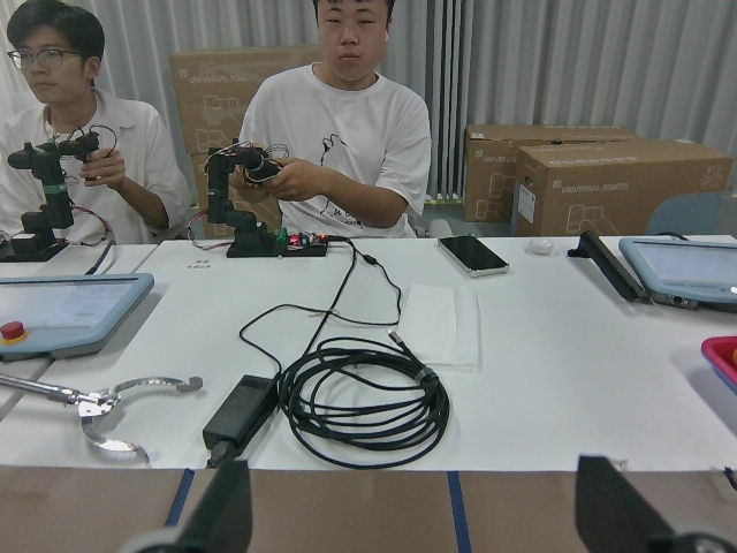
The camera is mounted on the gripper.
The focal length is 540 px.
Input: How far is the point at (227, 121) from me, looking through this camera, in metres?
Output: Along the camera's viewing axis, the point at (227, 121) is 2.682 m out.
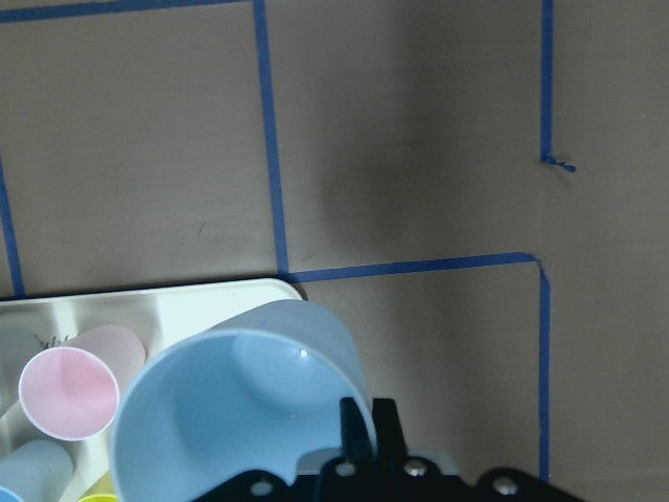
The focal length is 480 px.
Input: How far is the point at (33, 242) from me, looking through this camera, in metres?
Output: Along the camera's viewing axis, the point at (33, 242) is 0.432 m out.
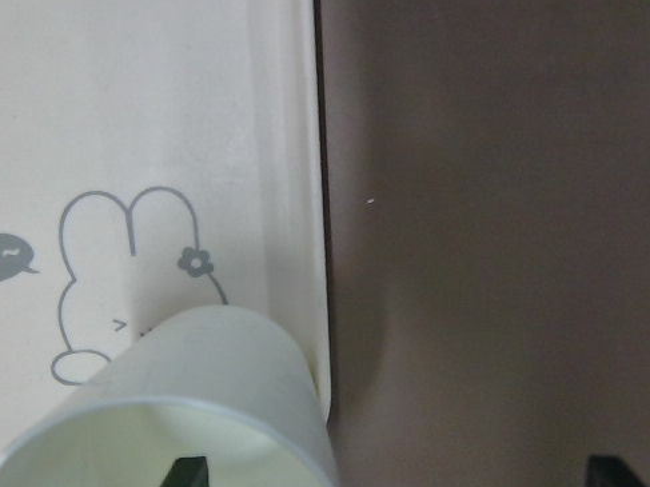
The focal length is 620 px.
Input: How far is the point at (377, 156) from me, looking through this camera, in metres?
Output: Along the camera's viewing axis, the point at (377, 156) is 0.190 m out.
